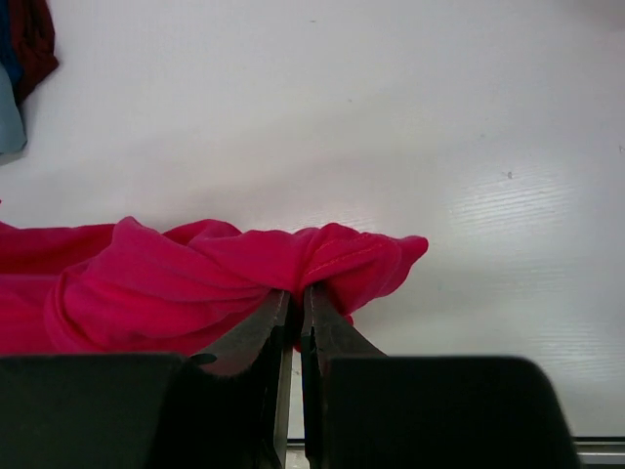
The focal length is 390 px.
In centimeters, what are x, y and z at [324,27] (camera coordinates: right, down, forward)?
(1.1, -23.1, 42.3)

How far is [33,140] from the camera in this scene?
21.51 inches

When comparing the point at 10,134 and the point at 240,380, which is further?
the point at 10,134

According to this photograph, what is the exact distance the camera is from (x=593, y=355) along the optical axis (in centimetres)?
33.0

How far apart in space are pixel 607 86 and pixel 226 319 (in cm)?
38.1

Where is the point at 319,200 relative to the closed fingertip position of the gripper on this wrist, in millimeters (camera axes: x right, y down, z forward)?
(11, -58, 263)

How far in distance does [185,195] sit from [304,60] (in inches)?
8.23

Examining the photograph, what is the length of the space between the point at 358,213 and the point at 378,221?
22 mm

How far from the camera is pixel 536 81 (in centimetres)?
35.6

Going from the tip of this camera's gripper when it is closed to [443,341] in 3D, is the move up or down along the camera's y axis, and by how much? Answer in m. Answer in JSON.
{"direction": "down", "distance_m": 0.080}

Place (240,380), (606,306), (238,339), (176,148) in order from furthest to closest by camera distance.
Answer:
(176,148) > (606,306) > (238,339) > (240,380)

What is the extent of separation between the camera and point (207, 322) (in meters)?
0.187

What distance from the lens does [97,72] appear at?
519 millimetres

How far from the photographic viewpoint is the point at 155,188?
477 millimetres

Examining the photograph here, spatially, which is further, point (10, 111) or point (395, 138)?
point (10, 111)

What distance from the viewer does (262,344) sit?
3.35 inches

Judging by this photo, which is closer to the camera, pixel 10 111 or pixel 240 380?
pixel 240 380

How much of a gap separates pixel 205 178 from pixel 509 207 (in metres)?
0.328

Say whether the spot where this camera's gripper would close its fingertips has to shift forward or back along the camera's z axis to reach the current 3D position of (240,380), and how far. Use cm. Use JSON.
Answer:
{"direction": "back", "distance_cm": 8.9}

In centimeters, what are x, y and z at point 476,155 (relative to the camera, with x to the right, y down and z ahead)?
(15.5, -7.8, 36.8)

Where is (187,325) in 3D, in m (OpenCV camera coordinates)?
(-0.062, 0.043, 0.188)

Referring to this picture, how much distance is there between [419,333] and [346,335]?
307mm

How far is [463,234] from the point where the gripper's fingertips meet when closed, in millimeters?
264

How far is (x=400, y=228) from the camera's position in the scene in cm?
38.4

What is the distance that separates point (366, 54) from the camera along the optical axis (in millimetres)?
407

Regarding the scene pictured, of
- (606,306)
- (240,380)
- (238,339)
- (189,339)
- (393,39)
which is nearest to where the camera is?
(240,380)

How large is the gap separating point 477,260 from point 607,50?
0.218m
